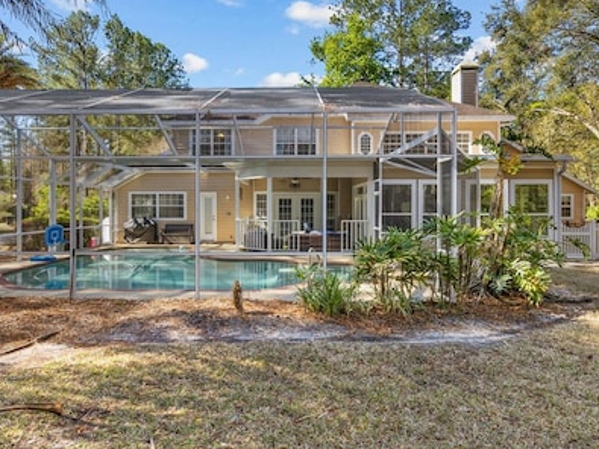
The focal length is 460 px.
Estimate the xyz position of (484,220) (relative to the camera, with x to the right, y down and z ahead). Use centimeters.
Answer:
(346, -9, 882)

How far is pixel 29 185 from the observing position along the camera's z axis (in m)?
17.2

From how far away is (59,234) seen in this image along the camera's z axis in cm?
1251

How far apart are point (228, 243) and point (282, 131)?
5.34 meters

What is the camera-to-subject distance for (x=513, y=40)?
2048cm

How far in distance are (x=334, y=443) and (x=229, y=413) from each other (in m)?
0.97

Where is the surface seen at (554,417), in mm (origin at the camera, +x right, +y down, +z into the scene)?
(2157, 1635, 4102)

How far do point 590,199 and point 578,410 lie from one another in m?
33.5

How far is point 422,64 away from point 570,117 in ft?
44.3

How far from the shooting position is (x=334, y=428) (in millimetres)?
3813

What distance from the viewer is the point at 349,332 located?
649 cm

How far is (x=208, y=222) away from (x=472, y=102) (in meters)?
12.7

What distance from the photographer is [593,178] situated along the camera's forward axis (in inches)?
1174

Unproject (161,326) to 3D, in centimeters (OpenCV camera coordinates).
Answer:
(-198, 145, 655)

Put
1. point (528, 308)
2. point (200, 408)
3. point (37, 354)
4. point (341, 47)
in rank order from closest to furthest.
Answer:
point (200, 408)
point (37, 354)
point (528, 308)
point (341, 47)

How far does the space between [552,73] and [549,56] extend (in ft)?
2.63

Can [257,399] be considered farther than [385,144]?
No

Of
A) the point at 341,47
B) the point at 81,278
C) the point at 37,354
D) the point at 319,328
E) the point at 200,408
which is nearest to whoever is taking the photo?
the point at 200,408

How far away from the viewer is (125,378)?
4701mm

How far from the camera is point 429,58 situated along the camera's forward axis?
32682 millimetres

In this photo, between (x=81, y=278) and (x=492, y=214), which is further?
(x=81, y=278)

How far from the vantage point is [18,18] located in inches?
215

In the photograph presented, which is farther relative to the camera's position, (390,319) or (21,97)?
(21,97)
